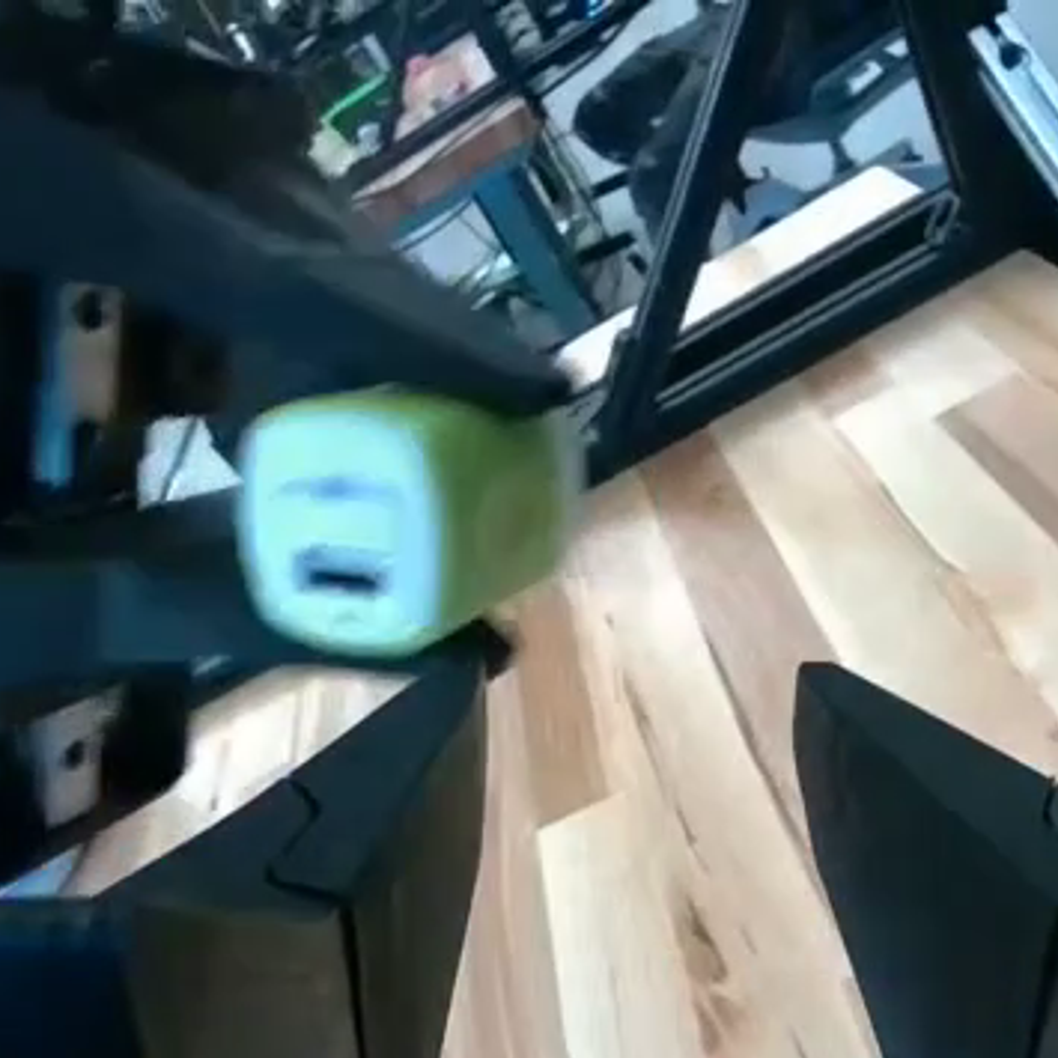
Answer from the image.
Determine the physical width of the green charger block. Tell me briefly.
Answer: In reality, the green charger block is 4.3 centimeters wide.
